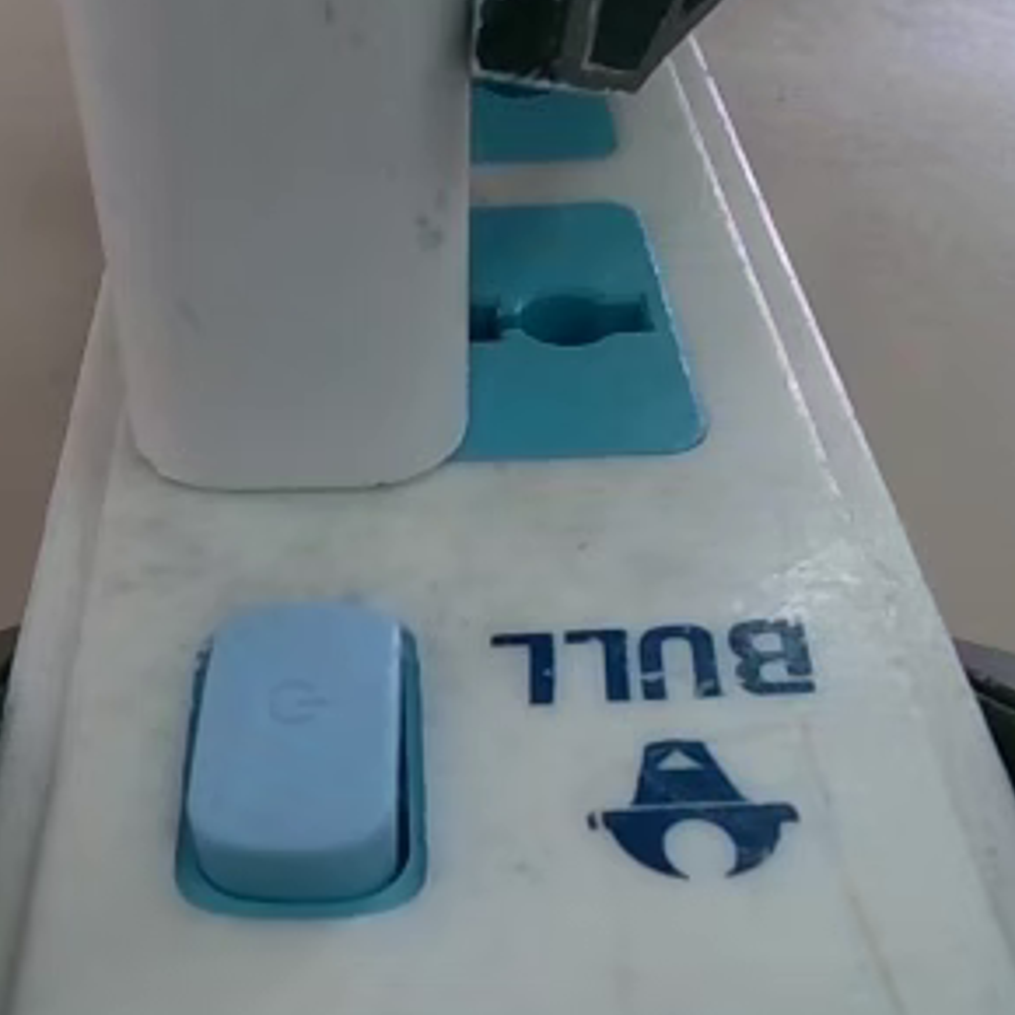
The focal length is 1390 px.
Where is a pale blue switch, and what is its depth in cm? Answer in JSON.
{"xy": [299, 719], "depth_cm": 7.2}
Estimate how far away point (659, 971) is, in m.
0.065
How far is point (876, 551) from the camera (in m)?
0.084
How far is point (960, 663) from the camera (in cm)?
7.7
